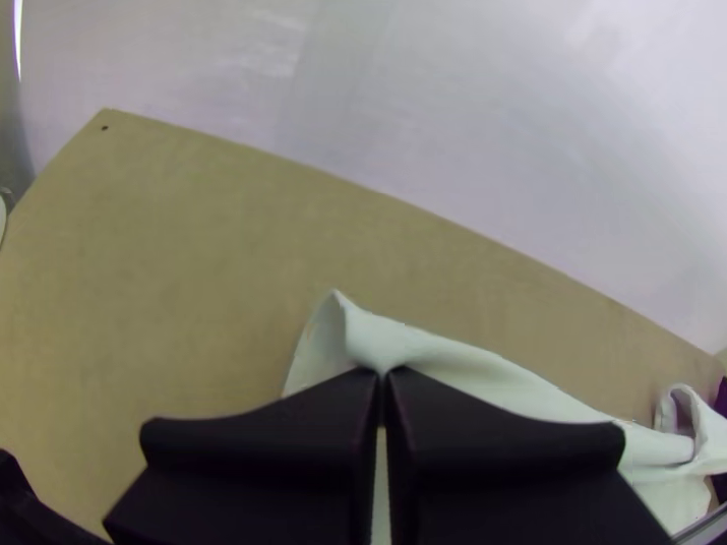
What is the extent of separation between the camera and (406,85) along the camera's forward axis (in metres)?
0.33

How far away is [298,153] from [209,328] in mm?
288

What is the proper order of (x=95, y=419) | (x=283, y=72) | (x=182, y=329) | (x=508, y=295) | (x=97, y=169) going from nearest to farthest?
(x=95, y=419) → (x=182, y=329) → (x=97, y=169) → (x=508, y=295) → (x=283, y=72)

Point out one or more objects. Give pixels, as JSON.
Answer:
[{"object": "cloth", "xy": [426, 349]}]

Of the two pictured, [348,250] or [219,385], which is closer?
[219,385]

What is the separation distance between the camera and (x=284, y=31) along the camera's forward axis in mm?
289

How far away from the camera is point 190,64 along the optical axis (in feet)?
1.05

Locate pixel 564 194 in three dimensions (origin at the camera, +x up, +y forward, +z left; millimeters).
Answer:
(103, 394, -260)

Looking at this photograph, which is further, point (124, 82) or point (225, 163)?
point (124, 82)

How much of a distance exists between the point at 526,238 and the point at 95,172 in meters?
0.51

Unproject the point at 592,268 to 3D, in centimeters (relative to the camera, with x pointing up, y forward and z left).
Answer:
(0.7, 48.7, -37.4)

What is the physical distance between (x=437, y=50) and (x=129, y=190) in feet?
0.98

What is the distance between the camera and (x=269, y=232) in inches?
8.97

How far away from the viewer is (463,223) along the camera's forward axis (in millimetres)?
459

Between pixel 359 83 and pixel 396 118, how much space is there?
5.6cm

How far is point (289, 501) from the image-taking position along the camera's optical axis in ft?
0.12

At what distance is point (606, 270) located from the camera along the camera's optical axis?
0.48 meters

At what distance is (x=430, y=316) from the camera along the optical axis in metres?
0.24
